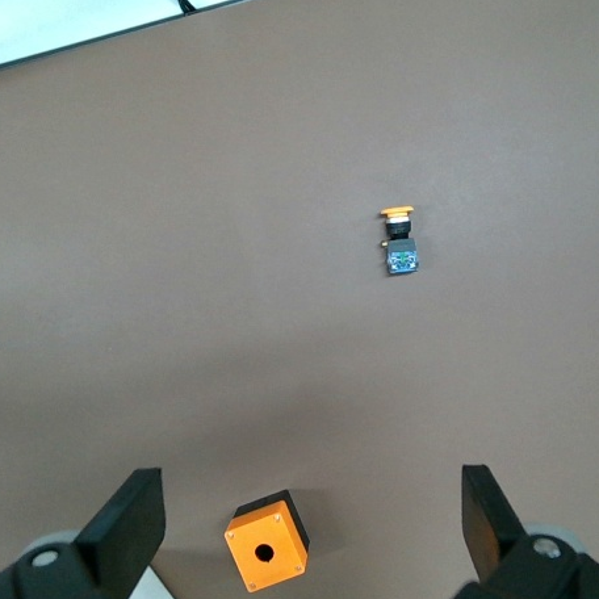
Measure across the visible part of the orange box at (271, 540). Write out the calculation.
Real size: about 8.5 cm
Edges: (232, 556), (301, 529)
Apparent size = sqrt((301 - 232)^2 + (556 - 529)^2) = 74 px
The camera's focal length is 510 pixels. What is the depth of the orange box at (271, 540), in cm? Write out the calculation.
Distance from the camera = focal length * real size / apparent size = 510 * 8.5 / 74 = 58.6 cm
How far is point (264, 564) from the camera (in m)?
0.585
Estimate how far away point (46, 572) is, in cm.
10.0
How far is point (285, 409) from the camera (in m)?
0.638
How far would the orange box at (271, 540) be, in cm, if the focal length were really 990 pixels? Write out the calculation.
Distance from the camera = focal length * real size / apparent size = 990 * 8.5 / 74 = 113.7 cm
